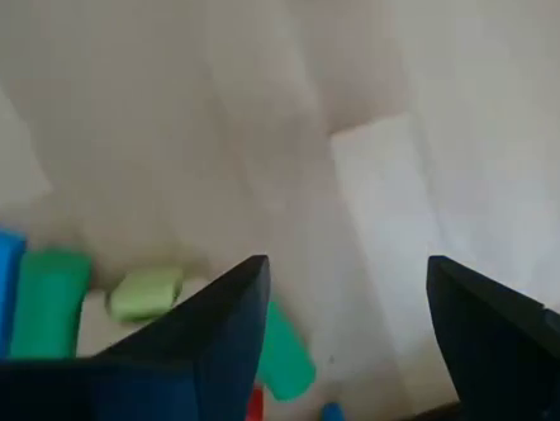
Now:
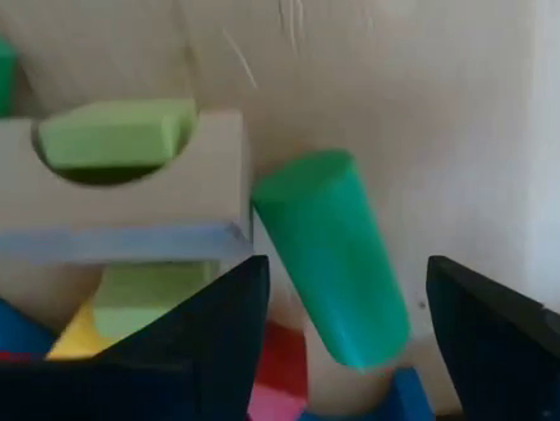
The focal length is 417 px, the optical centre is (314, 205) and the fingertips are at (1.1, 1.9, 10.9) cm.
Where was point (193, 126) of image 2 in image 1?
[182, 286]
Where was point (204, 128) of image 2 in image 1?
[188, 289]
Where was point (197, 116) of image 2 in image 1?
[183, 280]
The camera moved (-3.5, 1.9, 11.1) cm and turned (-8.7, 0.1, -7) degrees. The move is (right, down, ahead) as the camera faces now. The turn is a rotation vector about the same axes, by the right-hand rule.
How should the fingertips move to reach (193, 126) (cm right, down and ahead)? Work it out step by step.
In image 1: (182, 286)
Lens distortion: small
With the camera's turn undone = (182, 286) rotated by (8.7, -0.1, 7) degrees = (178, 205)
Parallax in y = 205 - 126 = 79 px
Pixels from centre = 205 - 205 = 0 px
Depth = (focal length * move down - pixels from centre * move ahead) / parallax = (417 * 1.9 - 0 * 11.1) / 79 = (792.3 - 0) / 79 = 792.3 / 79 = 10.0 cm
Right of the camera = (x - centre x) * depth / focal length = (193 - 314) * 10.0 / 417 = -2.9 cm
Down from the camera = (y - centre y) * depth / focal length = (126 - 205) * 10.0 / 417 = -1.9 cm
Offset = (right, down, depth) - fingertips = (-2.9, -1.9, 10.0) - (1.1, 1.9, 10.9) = (-4.0, -3.8, -0.9) cm
Between the fingers? no
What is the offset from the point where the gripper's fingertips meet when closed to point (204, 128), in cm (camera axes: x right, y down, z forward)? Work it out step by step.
In image 1: (188, 289)
Lens distortion: small
With the camera's turn undone = (188, 289) rotated by (8.7, -0.1, 7) degrees = (184, 209)
Parallax in y = 209 - 128 = 81 px
Pixels from centre = 209 - 205 = 4 px
Depth = (focal length * move down - pixels from centre * move ahead) / parallax = (417 * 1.9 - 4 * 11.1) / 81 = (792.3 - 44.4) / 81 = 747.9 / 81 = 9.2 cm
Right of the camera = (x - centre x) * depth / focal length = (204 - 314) * 9.2 / 417 = -2.4 cm
Down from the camera = (y - centre y) * depth / focal length = (128 - 205) * 9.2 / 417 = -1.7 cm
Offset = (right, down, depth) - fingertips = (-2.4, -1.7, 9.2) - (1.1, 1.9, 10.9) = (-3.5, -3.6, -1.7) cm
Between the fingers? no
